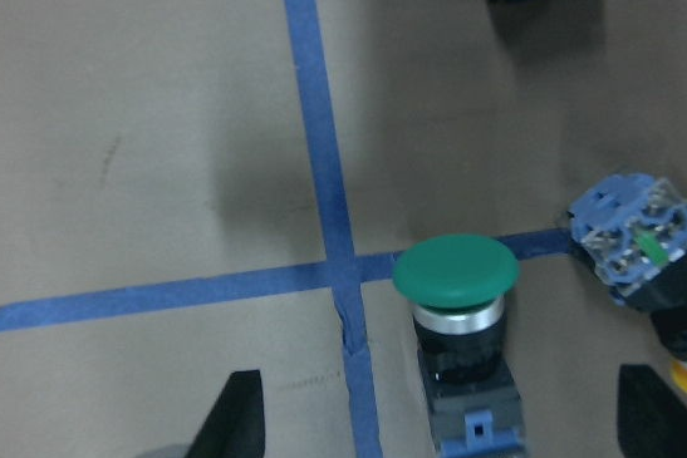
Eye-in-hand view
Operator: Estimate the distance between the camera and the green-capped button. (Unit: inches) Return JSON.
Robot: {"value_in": 6.9}
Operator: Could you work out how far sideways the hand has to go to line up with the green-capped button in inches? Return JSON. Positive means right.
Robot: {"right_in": 0.2}
